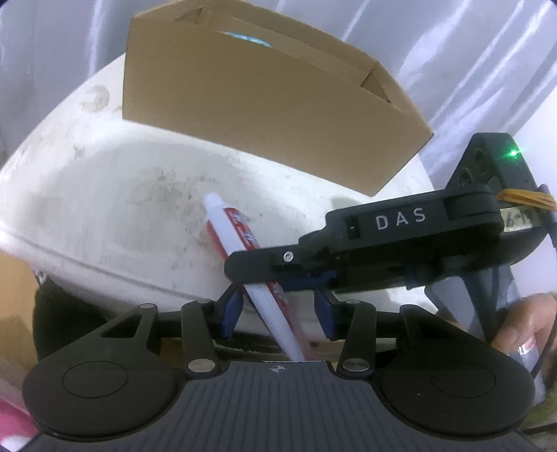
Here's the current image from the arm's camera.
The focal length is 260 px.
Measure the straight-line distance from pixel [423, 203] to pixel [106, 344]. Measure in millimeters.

Straight line: 110 mm.

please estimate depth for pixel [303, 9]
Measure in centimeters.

34.5 cm, roughly.

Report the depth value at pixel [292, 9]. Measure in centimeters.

I'd estimate 34.0 cm.

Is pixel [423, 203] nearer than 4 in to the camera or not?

yes

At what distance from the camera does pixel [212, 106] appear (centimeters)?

It's roughly 20.0 cm from the lens.

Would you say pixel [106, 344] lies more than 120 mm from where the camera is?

no

